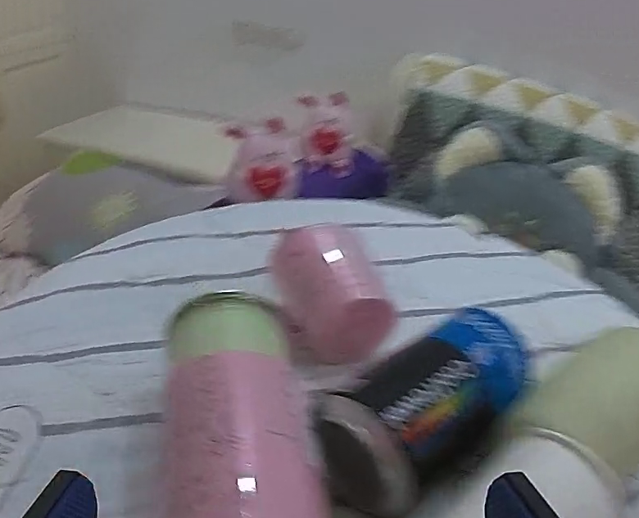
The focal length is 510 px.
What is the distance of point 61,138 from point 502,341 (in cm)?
152.8

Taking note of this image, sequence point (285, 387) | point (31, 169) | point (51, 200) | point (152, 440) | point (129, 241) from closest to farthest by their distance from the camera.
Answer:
point (285, 387)
point (152, 440)
point (129, 241)
point (51, 200)
point (31, 169)

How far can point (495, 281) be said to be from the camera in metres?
0.400

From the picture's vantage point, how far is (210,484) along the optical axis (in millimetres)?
155

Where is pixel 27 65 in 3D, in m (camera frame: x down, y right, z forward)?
(-0.786, -1.075, 1.594)

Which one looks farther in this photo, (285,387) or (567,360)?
(567,360)

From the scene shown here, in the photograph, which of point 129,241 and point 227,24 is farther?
point 227,24

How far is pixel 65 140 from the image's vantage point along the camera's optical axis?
138.5 cm

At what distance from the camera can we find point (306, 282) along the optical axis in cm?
29.6

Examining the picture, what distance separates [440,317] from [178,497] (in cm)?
23.8

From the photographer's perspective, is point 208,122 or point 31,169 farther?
point 31,169

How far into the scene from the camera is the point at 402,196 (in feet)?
3.390

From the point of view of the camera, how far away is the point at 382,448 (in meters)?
0.188

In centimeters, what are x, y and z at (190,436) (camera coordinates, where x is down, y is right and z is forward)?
(6.5, -4.8, 17.5)

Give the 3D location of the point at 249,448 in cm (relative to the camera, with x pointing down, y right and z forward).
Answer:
(6.6, -2.4, 16.7)

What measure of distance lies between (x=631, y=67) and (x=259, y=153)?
842 millimetres

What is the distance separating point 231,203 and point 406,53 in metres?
0.685

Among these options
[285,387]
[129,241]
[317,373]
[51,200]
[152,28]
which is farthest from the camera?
[152,28]

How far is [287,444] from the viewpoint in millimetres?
174

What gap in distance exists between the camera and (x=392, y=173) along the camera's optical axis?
3.473ft

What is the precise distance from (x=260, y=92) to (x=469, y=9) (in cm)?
65.6

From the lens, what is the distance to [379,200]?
101.6cm

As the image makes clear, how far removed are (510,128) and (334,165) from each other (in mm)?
365
